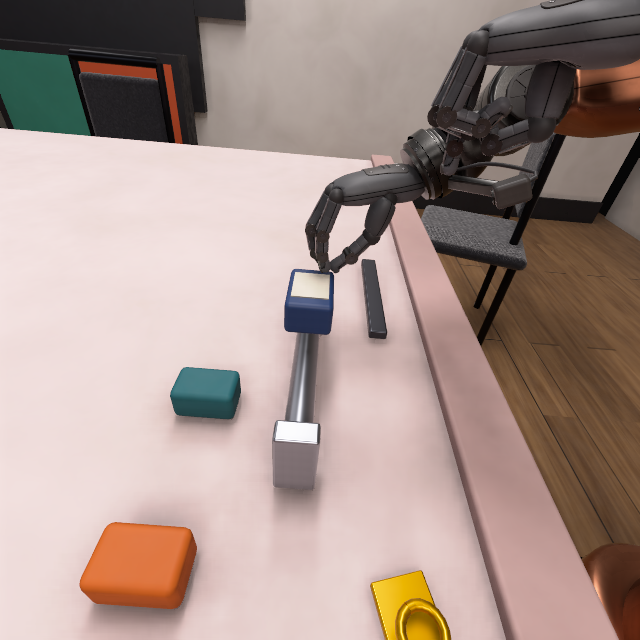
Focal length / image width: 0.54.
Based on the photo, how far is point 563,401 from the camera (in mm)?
1463

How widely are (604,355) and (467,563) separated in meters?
1.909

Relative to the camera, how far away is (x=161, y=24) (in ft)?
7.876

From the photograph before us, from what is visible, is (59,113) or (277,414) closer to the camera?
(277,414)

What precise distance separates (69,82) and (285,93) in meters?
1.438

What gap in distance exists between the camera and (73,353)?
414mm

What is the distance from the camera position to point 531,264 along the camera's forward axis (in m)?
2.429

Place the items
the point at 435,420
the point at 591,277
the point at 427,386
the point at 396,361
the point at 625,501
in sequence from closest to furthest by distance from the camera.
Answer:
the point at 435,420
the point at 427,386
the point at 396,361
the point at 625,501
the point at 591,277

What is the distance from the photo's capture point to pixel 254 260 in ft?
2.019

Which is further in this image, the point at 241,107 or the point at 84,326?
the point at 241,107

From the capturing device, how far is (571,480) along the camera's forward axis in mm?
1187

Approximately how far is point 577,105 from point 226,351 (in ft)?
1.359

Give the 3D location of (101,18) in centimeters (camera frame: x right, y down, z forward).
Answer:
(-145.6, -200.9, 239.4)

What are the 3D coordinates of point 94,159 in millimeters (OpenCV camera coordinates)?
(-628, -447, 1001)

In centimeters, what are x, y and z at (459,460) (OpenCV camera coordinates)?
(12.9, 13.0, 33.2)

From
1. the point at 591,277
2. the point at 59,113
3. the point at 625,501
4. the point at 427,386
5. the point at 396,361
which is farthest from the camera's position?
the point at 59,113

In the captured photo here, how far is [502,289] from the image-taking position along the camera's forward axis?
1459 mm

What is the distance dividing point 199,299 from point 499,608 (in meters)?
0.460

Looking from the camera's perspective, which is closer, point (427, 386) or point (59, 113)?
point (427, 386)

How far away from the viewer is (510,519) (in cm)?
28.5

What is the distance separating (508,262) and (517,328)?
0.611 metres

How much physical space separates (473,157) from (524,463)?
0.277 meters

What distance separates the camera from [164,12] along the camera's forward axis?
7.750ft
